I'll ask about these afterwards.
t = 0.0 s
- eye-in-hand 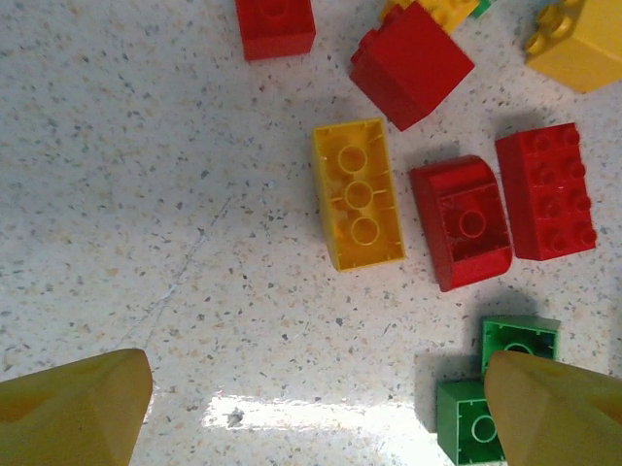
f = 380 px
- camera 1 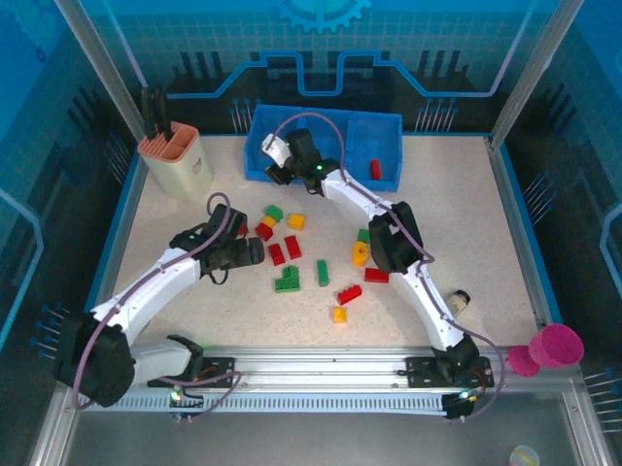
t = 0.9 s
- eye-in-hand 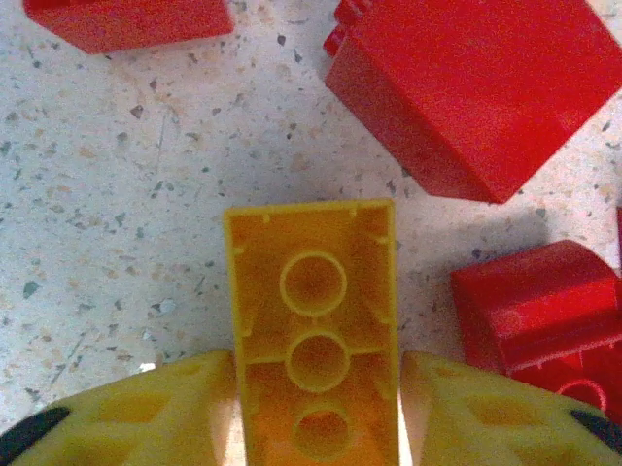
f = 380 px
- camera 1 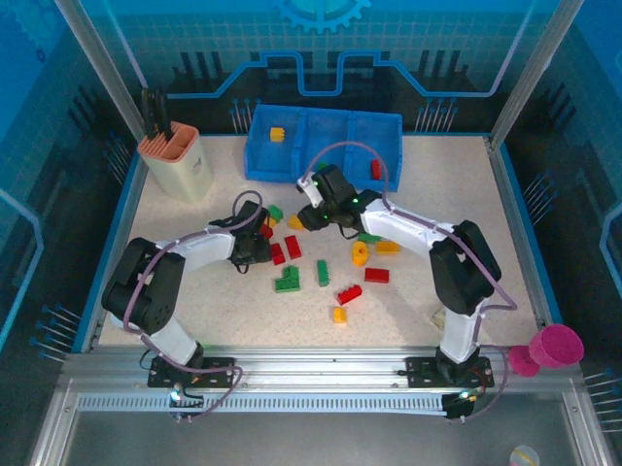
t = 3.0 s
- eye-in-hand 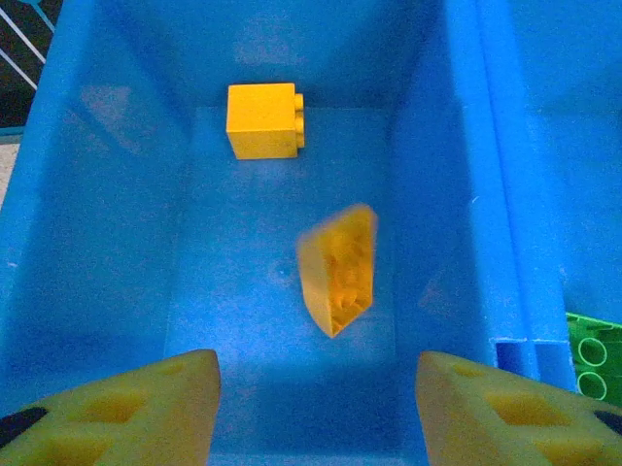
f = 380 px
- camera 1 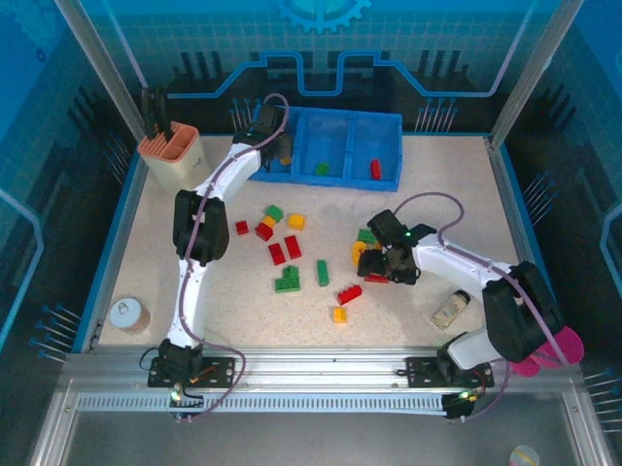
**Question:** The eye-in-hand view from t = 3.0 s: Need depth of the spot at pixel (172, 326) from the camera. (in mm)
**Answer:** around 206 mm

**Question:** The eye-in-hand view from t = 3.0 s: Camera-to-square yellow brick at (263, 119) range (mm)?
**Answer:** around 212 mm

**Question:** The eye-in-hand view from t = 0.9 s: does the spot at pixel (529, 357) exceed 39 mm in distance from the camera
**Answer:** yes

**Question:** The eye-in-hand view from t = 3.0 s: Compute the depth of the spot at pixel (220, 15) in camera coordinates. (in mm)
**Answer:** around 182 mm

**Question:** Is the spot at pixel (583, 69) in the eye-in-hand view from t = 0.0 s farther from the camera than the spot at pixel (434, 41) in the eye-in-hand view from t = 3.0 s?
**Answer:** yes

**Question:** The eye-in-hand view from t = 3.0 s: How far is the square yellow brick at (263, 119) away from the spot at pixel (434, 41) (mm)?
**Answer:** around 99 mm

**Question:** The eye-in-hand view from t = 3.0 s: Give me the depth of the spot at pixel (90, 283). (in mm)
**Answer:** around 138 mm

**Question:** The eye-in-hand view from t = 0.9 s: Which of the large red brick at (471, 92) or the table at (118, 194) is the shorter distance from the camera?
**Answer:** the large red brick

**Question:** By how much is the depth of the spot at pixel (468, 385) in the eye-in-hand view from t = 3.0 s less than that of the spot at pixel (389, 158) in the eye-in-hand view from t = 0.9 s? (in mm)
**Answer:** 21 mm

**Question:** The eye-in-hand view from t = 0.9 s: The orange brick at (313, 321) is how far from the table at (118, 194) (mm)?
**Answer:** around 54 mm

